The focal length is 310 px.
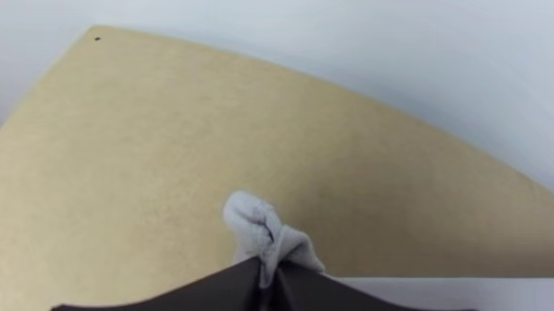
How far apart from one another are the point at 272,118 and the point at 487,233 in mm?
242

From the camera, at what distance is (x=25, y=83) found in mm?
383

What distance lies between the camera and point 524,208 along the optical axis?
297mm

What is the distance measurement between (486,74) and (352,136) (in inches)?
7.44

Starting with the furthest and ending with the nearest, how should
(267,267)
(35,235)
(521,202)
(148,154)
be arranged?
(521,202) > (148,154) > (35,235) > (267,267)

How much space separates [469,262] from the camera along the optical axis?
0.744 ft

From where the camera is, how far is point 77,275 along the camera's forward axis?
5.90 inches

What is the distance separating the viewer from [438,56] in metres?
0.288

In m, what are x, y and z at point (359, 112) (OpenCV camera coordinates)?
(0.080, -0.043, 0.297)

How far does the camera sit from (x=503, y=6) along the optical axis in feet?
0.731

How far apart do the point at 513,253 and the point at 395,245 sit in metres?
0.168

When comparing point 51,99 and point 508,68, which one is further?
point 508,68

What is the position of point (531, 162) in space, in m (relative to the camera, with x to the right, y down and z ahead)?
(0.401, -0.001, 0.367)

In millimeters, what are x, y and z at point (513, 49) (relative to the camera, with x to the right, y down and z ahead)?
(259, -123, 254)

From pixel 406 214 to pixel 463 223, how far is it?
2.86 inches

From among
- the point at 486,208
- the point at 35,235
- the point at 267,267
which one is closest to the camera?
the point at 267,267

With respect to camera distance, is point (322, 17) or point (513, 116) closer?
point (322, 17)

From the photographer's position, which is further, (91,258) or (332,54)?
(332,54)

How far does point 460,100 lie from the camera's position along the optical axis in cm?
32.4

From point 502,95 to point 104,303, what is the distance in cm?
43.9

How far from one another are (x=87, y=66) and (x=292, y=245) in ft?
0.883

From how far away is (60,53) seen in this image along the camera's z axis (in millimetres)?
334

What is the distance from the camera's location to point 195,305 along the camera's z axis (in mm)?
53
